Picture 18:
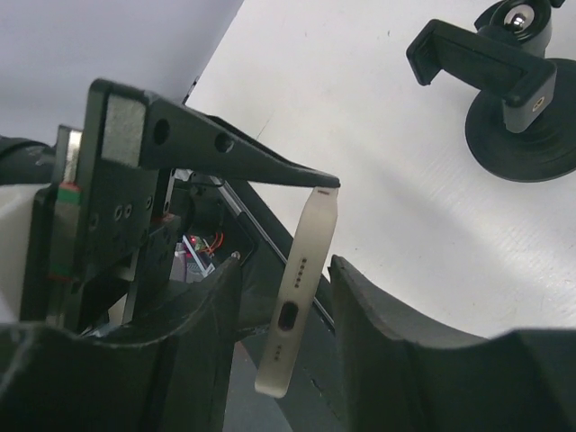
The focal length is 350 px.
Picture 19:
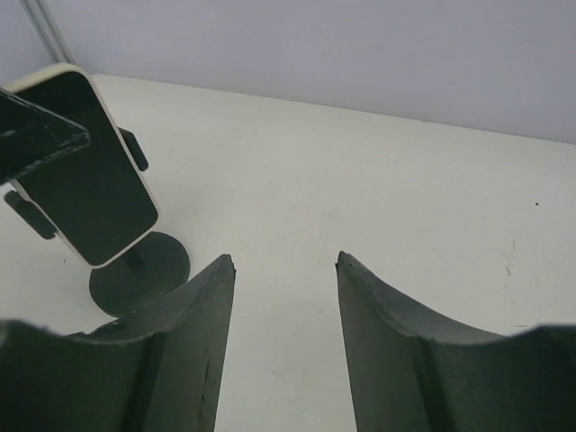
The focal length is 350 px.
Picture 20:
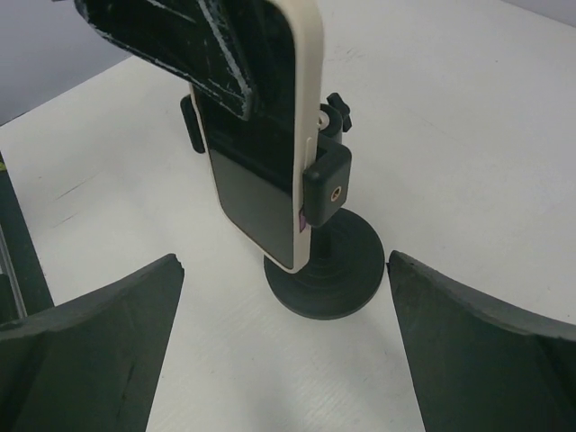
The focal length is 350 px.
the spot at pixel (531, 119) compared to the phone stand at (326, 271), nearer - The phone stand at (326, 271).
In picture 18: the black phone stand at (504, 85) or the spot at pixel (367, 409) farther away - The black phone stand at (504, 85).
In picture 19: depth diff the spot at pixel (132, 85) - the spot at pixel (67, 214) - 18.0 inches.
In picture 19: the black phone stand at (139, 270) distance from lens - 15.3 inches.
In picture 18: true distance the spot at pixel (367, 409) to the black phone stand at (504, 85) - 7.0 inches.
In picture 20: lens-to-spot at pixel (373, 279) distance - 12.2 inches.
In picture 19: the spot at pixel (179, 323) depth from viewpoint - 3.1 inches.
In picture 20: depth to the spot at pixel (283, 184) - 6.2 inches.
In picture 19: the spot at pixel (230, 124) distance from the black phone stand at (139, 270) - 12.8 inches.
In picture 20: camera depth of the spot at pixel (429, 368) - 4.3 inches.
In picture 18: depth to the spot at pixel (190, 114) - 4.5 inches.
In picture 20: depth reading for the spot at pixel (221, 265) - 13.8 inches.
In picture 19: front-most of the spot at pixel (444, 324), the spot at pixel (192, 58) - The spot at pixel (444, 324).
